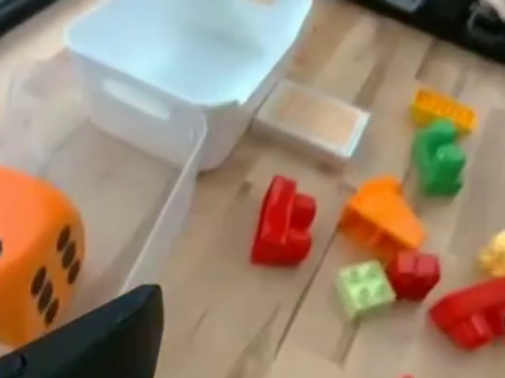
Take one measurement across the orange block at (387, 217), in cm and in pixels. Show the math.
Actual size: about 5.1 cm
Edges: (350, 237), (408, 206)
Size in the image = sqrt((408 - 350)^2 + (237 - 206)^2) = 66 px
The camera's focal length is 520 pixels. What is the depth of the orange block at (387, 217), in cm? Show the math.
Distance = focal length * actual size / size in the image = 520 * 5.1 / 66 = 40.2 cm
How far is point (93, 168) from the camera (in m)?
0.409
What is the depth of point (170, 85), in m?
0.479
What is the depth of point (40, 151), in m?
0.410
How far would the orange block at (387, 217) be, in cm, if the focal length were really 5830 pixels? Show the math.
Distance = focal length * actual size / size in the image = 5830 * 5.1 / 66 = 450.5 cm
